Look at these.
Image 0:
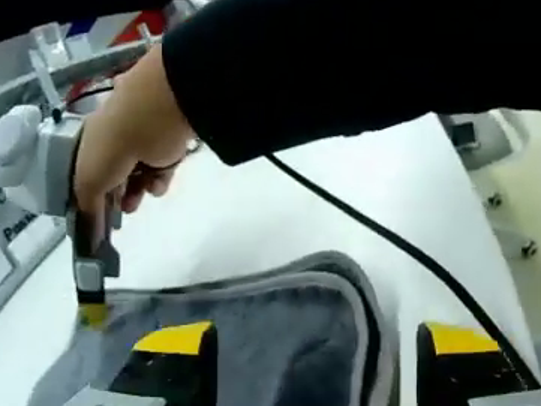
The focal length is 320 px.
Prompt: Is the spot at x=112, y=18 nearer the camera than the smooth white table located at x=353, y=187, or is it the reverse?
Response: The smooth white table located at x=353, y=187

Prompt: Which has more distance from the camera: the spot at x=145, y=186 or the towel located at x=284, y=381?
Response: The spot at x=145, y=186

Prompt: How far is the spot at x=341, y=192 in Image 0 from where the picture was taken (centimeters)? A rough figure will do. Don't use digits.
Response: Thirty centimetres

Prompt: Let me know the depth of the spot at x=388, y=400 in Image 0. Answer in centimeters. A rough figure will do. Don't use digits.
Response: Twelve centimetres

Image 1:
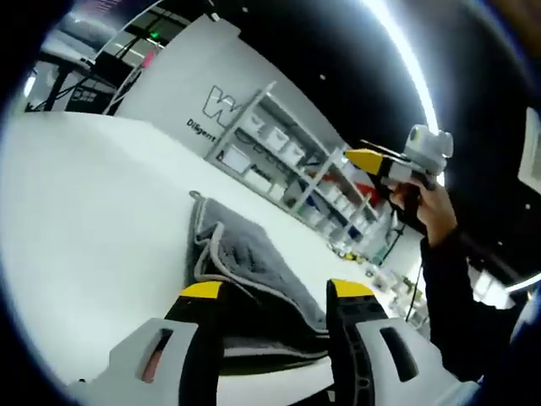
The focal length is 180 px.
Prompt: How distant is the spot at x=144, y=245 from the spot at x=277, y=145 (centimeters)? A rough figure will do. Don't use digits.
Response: Two hundred thirty-six centimetres

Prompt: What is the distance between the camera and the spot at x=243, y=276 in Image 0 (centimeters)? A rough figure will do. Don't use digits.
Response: Twenty-five centimetres

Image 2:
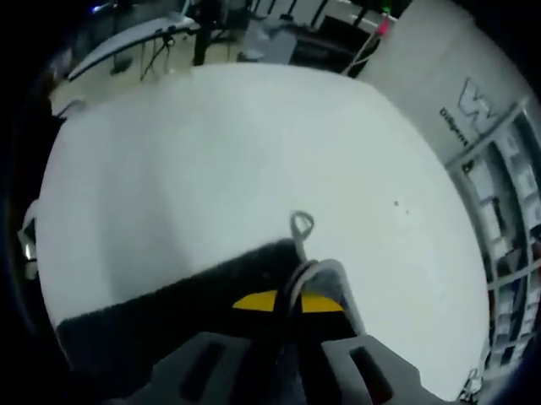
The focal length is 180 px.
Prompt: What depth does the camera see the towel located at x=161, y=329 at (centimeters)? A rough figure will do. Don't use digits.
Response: Ten centimetres

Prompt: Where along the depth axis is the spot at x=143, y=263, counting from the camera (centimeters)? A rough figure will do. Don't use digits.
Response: Thirteen centimetres

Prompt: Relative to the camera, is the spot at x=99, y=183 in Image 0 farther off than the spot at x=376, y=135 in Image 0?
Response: No

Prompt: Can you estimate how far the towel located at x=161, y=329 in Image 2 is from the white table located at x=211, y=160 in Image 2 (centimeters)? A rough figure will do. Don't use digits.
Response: Nineteen centimetres

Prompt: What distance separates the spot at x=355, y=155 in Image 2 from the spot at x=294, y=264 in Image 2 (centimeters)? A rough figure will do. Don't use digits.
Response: Twenty-two centimetres

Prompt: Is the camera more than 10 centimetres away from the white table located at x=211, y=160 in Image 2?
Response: Yes

